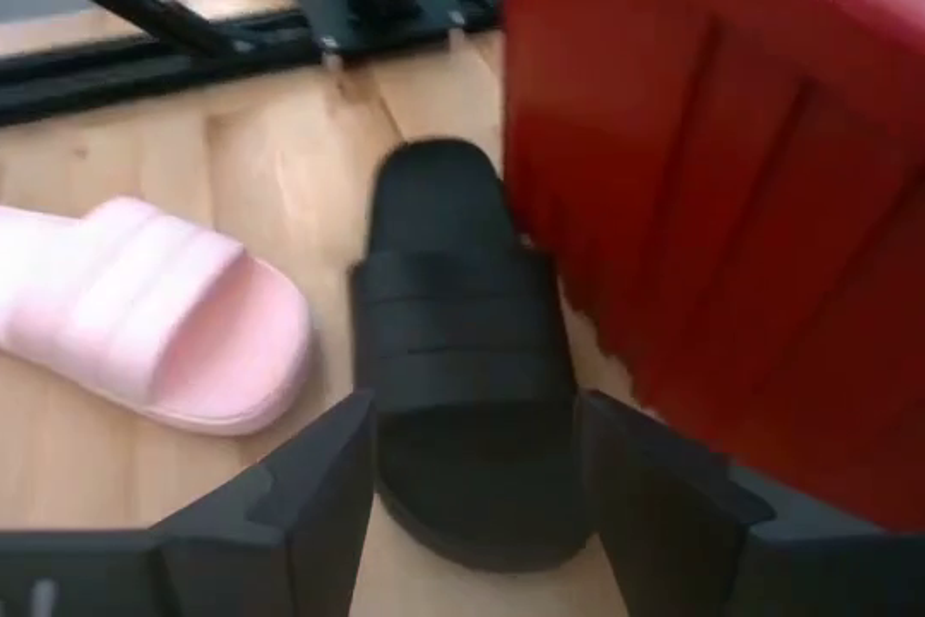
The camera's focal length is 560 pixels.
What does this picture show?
A robot gripper's dark jaws are positioned around a black slide sandal on a light wooden surface, with a pink slide and a red object nearby.
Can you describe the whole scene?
Two slide sandals, one black and one pink, lie on a light wooden surface, with the black one between the dark jaws of a gripper. A large red object with grooved sides stands on the right. Black bars or rails run across the top left in the background.
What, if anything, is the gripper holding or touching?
Possibly the black slide between its jaws; contact isn't clear
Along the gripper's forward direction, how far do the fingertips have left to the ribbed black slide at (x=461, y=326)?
12.7 centimeters
